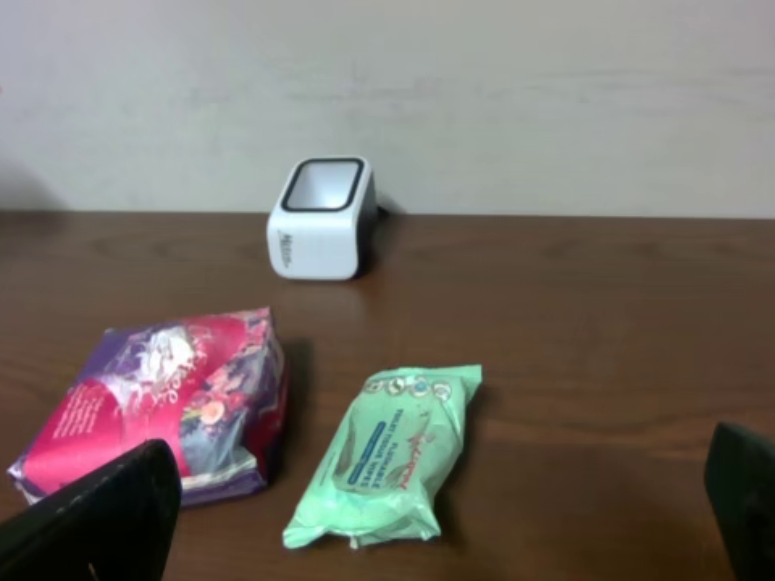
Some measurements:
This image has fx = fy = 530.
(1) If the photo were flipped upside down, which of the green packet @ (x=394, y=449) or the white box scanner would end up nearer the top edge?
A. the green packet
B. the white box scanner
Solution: A
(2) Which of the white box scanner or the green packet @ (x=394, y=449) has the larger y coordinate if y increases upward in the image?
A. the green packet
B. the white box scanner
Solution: B
